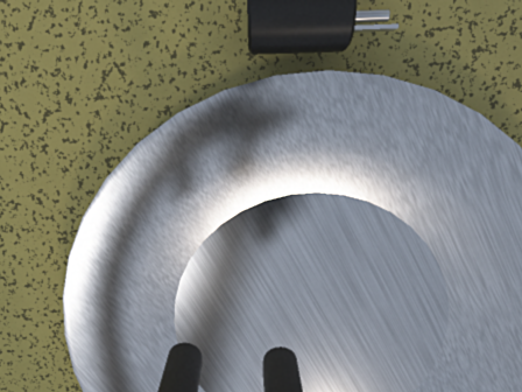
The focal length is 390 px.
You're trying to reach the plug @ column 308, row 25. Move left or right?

right

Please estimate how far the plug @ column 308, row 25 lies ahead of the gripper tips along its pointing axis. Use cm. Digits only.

5.1

